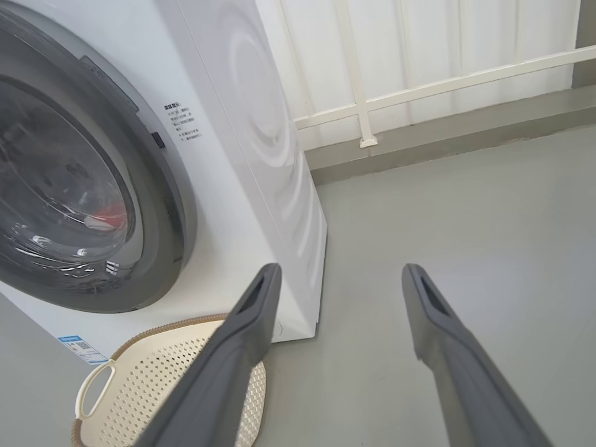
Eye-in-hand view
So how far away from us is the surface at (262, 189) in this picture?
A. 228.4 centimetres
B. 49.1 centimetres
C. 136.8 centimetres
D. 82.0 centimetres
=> B.
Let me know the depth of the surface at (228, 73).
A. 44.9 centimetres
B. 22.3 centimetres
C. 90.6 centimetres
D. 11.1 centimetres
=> A.
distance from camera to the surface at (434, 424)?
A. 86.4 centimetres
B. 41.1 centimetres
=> B.
